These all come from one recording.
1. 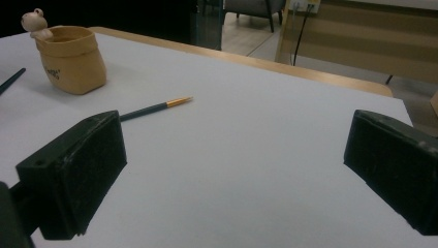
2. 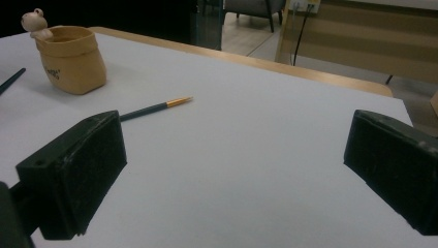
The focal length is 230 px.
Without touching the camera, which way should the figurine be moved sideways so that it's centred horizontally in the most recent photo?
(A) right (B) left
A
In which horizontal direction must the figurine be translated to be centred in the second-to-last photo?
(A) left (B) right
B
